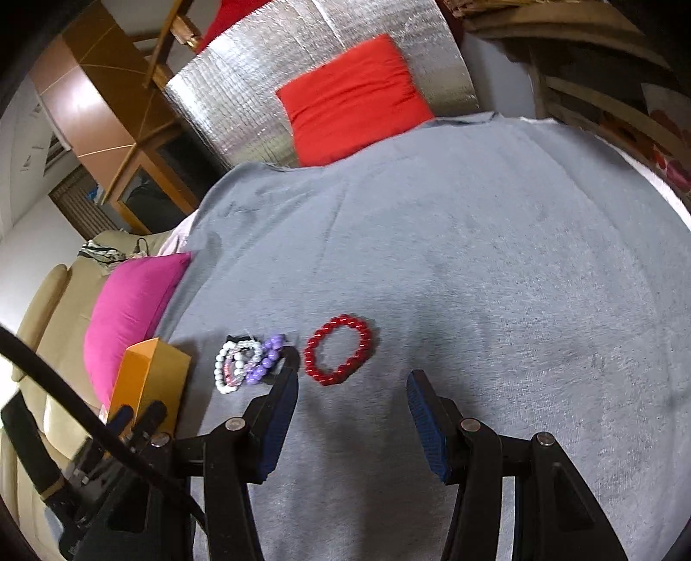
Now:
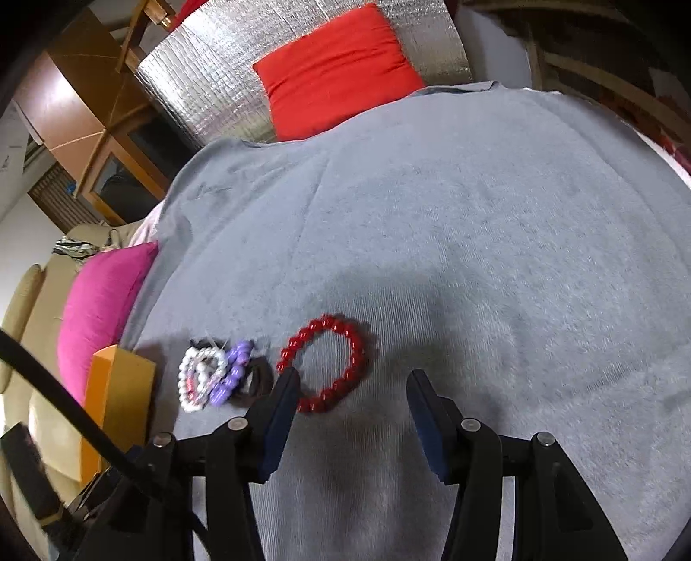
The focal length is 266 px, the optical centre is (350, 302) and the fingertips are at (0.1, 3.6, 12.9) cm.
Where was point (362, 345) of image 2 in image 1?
[369, 335]
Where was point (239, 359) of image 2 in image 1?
[275, 346]
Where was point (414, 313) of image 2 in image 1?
[407, 313]
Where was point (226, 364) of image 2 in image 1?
[261, 352]
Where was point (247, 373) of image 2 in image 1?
[280, 358]
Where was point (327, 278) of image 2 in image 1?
[344, 289]
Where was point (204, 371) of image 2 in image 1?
[240, 359]
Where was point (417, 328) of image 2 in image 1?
[408, 323]
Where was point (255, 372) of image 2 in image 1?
[286, 358]
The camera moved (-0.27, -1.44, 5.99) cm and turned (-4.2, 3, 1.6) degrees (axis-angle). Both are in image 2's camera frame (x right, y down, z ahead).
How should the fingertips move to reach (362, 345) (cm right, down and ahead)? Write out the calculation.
In image 1: (369, 335)
Lens distortion: small
Without the rotation = (369, 335) rotated by (4.2, -3, -1.6) degrees = (356, 315)
Disparity in y = 315 − 345 = -30 px
Pixels from centre = 315 − 302 = 13 px
Depth = (focal length × move down − pixels from centre × move ahead) ÷ disparity = (266 × (-1.44) − 13 × 5.99) ÷ (-30) = (-383.04 − 77.87) ÷ (-30) = -460.91 ÷ (-30) = 15.4 cm
Right of the camera = (x − centre x) × depth ÷ focal length = (362 − 350) × 15.4 ÷ 266 = 0.7 cm
Down from the camera = (y − centre y) × depth ÷ focal length = (345 − 302) × 15.4 ÷ 266 = 2.5 cm
From the fingertips = (right, down, depth) − fingertips = (0.7, 2.5, 15.4) − (0.1, 3.6, 12.9) = (0.6, -1.1, 2.5) cm
Is that point where the fingertips would close? no
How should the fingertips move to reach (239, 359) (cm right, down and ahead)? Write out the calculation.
In image 1: (275, 346)
Lens distortion: too large to triangulate
Depth by eye ≈ 17.2 cm
Right of the camera ≈ -7.8 cm
Down from the camera ≈ 4.0 cm
From the fingertips = (right, down, depth) − fingertips = (-7.8, 4.0, 17.2) − (0.1, 3.6, 12.9) = (-7.9, 0.4, 4.3) cm
Is that point where the fingertips would close? no
